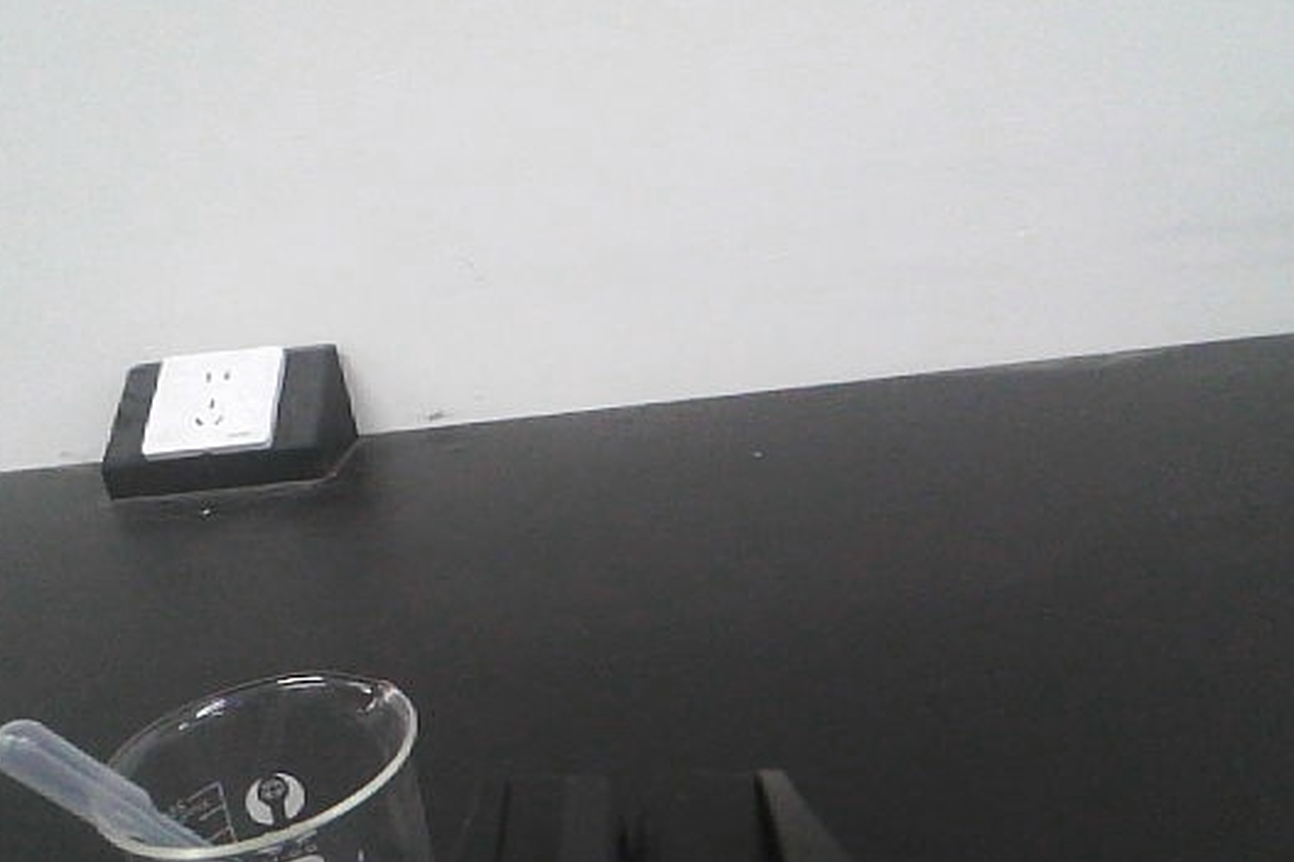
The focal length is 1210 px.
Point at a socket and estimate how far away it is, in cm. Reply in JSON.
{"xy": [222, 408], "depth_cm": 79.3}
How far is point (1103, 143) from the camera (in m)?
0.754
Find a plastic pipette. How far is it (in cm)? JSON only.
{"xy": [92, 796], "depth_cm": 26.3}
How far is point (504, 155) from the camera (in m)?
0.774
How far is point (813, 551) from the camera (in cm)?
58.2
